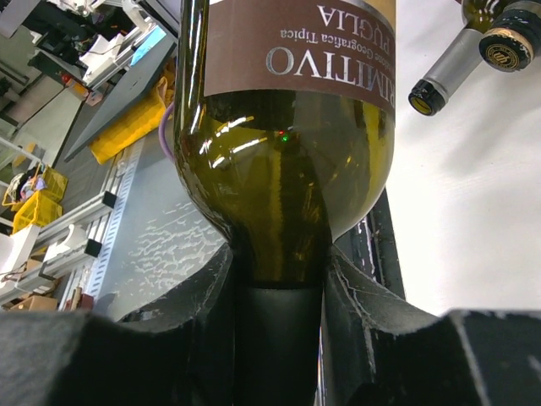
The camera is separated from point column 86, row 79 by 1285 mm.
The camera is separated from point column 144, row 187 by 693 mm.
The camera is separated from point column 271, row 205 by 101 mm.
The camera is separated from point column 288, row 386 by 106 mm.
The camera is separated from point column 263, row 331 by 106 mm.
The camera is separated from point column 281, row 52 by 94 mm.
